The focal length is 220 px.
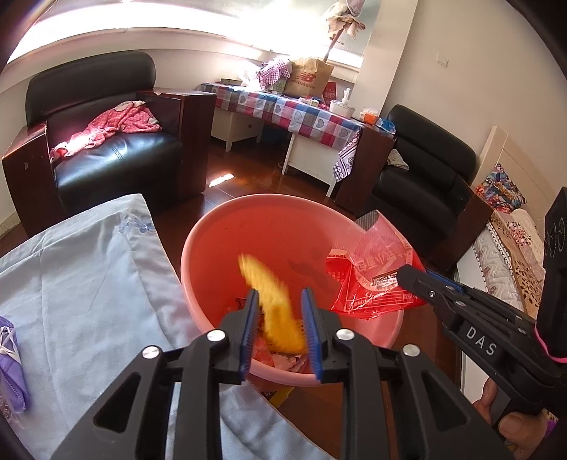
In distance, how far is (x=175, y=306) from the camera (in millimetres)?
165

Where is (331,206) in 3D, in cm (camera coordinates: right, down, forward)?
(30.6, -21.1, 130.8)

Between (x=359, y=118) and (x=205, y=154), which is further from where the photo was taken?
(x=359, y=118)

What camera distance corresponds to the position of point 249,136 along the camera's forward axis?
1.747m

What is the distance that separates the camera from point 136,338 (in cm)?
14.0

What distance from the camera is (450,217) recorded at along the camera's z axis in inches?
37.09

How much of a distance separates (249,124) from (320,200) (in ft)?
3.065

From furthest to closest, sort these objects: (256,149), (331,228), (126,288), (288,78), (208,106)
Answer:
(256,149)
(288,78)
(208,106)
(331,228)
(126,288)

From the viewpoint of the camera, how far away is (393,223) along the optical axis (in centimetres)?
116.3

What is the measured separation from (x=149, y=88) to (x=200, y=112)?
0.551 meters

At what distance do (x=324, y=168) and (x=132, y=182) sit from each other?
1095 mm

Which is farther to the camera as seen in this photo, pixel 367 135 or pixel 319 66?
pixel 319 66

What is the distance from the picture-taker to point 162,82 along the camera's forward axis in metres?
1.047

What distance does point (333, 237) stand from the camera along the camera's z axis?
0.290 meters

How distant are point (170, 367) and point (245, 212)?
0.210 meters

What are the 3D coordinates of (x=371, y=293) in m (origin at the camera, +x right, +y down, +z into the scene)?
(0.075, 0.045, 0.168)

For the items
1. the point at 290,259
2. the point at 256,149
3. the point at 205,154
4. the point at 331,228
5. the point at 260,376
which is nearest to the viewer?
the point at 260,376

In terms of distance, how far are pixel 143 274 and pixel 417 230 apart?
4.327ft

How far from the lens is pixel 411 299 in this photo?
0.467ft

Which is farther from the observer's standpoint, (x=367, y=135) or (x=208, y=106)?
(x=367, y=135)

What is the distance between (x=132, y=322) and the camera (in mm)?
148

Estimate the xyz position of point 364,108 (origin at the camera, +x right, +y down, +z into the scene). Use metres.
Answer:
(0.623, -0.992, 1.342)

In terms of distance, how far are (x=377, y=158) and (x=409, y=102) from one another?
89.1 centimetres
